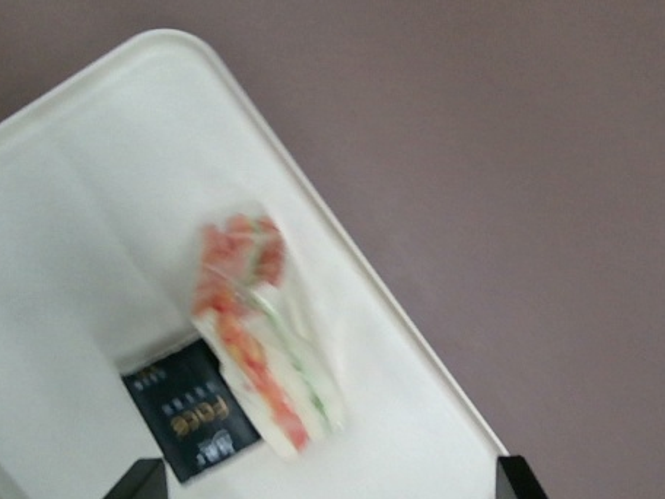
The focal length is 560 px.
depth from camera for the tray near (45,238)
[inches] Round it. Depth: 13 in.
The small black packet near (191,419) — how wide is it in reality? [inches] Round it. My estimate is 2 in.
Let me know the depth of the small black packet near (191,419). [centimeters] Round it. Somewhere near 32 cm.
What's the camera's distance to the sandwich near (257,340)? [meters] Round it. Looks like 0.34 m.
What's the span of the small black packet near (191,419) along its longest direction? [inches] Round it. That's around 3 in.
